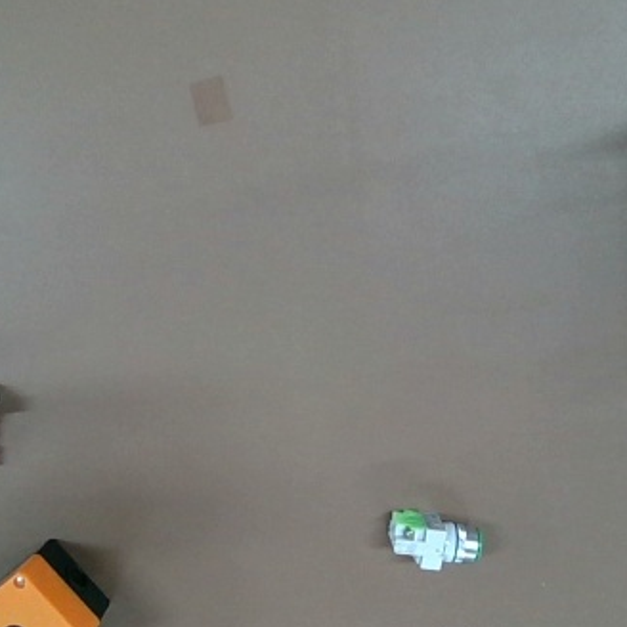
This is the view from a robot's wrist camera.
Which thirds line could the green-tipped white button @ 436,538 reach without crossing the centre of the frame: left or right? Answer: right
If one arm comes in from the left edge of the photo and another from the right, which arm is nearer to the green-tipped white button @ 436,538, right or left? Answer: right
